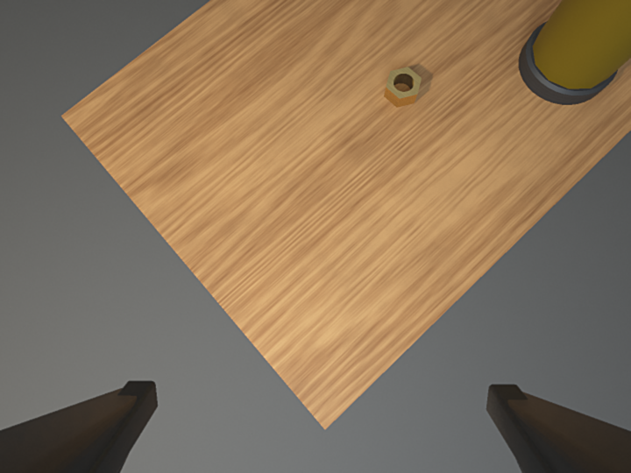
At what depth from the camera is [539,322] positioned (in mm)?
360

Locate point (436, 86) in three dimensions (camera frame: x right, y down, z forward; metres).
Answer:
(0.125, -0.156, 0.417)

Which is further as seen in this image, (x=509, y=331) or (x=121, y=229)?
(x=121, y=229)

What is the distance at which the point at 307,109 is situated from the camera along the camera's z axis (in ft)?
1.369

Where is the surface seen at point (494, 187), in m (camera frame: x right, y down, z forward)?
(0.174, -0.047, 0.389)

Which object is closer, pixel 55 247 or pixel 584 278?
pixel 584 278

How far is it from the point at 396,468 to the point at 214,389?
171 millimetres

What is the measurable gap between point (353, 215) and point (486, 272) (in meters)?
0.135

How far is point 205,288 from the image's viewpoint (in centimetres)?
38.0

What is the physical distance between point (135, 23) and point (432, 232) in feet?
1.311

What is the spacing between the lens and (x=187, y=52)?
0.439 meters

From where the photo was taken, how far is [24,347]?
376 millimetres

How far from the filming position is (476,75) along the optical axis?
1.369ft

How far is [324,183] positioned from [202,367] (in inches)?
8.19

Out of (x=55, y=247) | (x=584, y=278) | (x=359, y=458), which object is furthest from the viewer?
(x=55, y=247)

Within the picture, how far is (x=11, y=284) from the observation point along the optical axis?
39.0 centimetres

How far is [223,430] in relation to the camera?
0.352m
